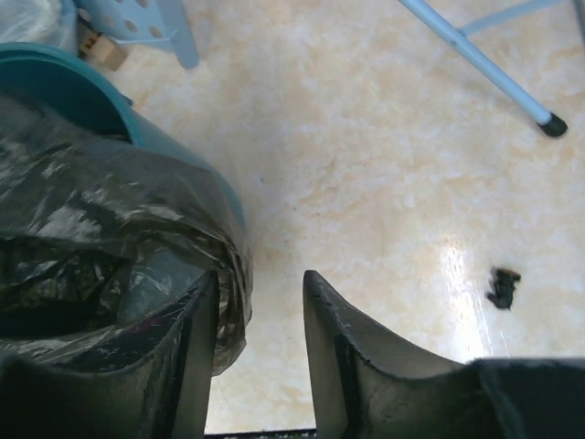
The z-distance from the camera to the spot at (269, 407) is 475 millimeters.
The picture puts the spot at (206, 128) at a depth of 524 millimeters.
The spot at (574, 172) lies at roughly 432 millimeters from the camera.
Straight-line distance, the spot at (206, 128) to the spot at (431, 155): 286 millimeters.
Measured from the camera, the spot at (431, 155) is 463 millimeters away.
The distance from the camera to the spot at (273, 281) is 487 millimeters.
